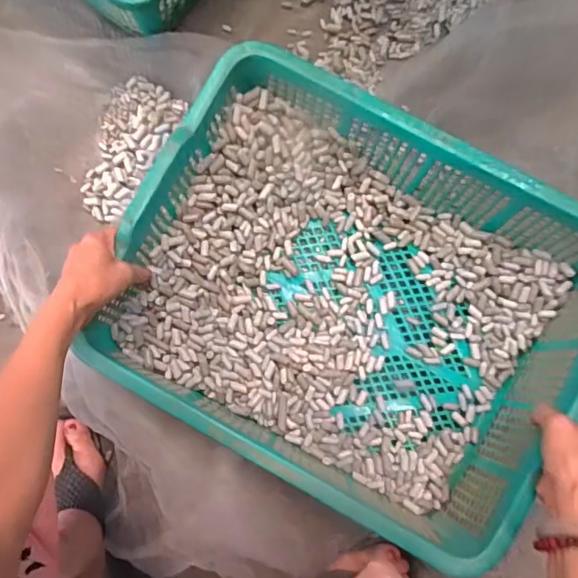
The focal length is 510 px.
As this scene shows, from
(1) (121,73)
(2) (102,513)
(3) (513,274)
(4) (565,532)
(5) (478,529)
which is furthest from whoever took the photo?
(1) (121,73)

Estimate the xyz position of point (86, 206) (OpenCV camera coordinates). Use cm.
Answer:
(-25.4, -9.7, 63.9)

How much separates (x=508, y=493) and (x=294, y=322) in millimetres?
285

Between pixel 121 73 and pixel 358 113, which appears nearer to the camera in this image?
pixel 358 113

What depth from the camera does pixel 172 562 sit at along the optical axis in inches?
21.00

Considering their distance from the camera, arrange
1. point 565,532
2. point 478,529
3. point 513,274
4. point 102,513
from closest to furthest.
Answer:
point 565,532, point 478,529, point 102,513, point 513,274

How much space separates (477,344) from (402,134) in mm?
253

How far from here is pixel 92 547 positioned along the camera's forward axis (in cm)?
51.7

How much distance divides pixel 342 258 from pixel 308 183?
96 millimetres

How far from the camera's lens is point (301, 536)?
1.782ft

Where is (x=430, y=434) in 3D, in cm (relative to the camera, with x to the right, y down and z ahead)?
(16.4, 17.5, 59.2)

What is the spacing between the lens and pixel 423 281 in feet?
2.055

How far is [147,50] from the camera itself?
2.319 ft

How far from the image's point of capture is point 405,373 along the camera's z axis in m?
0.610

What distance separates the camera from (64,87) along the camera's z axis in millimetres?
666

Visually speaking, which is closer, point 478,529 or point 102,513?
point 478,529

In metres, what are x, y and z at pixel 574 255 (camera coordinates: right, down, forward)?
(0.306, -0.030, 0.585)

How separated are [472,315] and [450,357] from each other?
0.055m

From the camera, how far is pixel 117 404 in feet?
1.805

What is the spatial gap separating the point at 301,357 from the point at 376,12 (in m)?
0.467

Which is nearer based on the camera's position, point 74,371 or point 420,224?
point 74,371

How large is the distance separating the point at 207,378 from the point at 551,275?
40.5cm

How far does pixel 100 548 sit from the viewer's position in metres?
0.529
